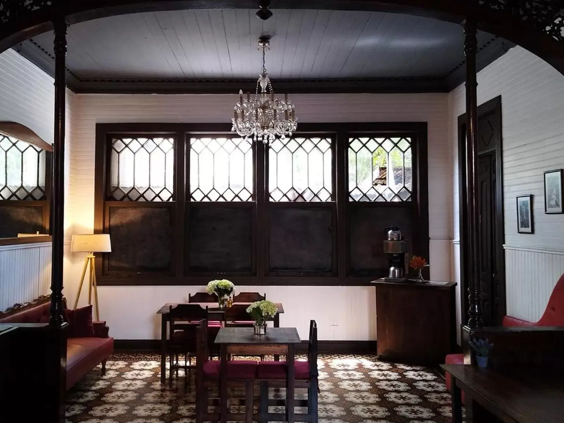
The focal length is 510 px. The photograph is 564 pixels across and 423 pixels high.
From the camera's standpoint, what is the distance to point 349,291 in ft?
24.0

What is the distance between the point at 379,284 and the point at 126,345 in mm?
3665

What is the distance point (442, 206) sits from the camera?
7369 millimetres

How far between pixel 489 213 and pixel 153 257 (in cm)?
456

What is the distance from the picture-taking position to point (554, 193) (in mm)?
4842

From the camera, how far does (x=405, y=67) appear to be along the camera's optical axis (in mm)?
6808

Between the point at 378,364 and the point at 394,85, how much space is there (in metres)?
3.89

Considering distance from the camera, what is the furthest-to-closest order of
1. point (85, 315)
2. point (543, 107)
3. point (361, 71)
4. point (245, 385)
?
point (361, 71), point (85, 315), point (543, 107), point (245, 385)

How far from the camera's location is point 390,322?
6.70m

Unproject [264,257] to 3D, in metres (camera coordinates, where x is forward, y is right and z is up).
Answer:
(7.32, -0.25, -0.66)

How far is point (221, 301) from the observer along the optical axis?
5847 mm

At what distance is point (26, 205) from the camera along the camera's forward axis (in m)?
5.60

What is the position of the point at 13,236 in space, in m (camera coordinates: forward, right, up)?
(5.37, -2.89, -0.26)

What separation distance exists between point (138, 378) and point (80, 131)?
365 centimetres

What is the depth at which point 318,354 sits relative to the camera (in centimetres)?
716

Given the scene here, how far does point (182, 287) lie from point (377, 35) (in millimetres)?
4262

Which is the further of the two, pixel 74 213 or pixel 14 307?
pixel 74 213

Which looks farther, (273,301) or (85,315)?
(273,301)

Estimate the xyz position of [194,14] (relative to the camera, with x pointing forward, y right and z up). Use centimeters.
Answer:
(500, -87, 197)

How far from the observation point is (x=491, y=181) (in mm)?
6197

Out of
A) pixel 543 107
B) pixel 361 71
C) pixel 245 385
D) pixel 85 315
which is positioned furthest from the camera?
pixel 361 71

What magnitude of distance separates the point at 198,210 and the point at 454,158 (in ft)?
12.3
